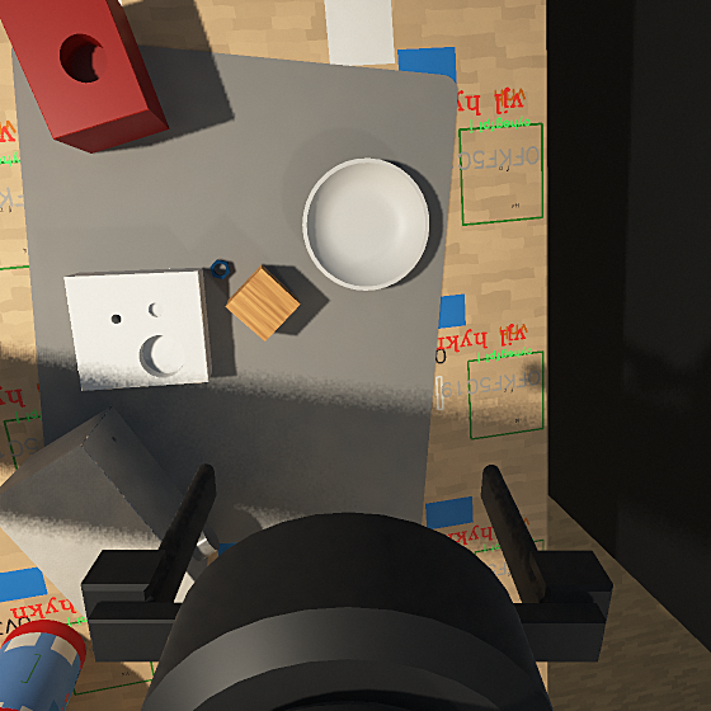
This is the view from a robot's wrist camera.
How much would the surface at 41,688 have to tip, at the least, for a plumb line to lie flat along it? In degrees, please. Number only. 0
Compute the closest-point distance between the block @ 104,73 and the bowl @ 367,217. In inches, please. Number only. 4
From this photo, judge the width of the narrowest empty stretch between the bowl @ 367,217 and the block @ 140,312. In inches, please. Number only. 3
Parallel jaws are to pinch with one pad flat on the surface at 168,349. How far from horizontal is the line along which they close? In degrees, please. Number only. 90
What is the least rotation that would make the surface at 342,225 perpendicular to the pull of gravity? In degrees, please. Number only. 0
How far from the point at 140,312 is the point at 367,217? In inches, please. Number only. 7
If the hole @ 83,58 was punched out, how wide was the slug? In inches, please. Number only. 1
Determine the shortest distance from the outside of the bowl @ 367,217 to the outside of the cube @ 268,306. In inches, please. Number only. 1
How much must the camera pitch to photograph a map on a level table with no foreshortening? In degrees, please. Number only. 16
